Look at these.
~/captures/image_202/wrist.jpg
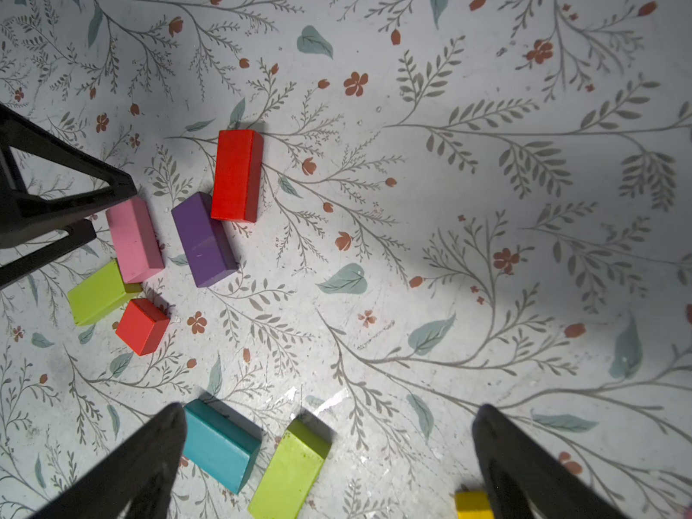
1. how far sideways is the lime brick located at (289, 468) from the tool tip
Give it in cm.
It's 2.8 centimeters to the left.
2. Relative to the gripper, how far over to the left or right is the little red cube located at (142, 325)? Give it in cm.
I'd say 14.6 centimeters to the left.
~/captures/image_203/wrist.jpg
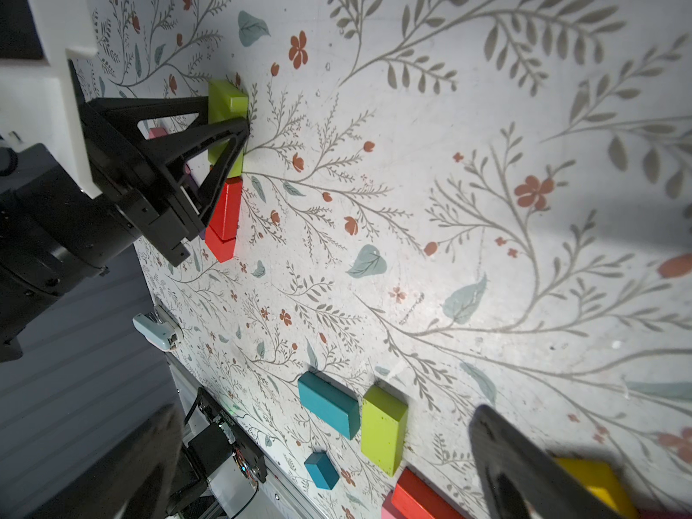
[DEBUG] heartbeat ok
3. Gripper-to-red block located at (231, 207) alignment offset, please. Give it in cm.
Correction is 8.8 centimeters to the left and 0.7 centimeters up.
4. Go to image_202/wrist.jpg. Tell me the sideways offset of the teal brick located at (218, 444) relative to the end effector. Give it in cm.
Should be 7.8 centimeters to the left.
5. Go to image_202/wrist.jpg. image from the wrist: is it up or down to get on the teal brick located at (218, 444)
Move down in the image.
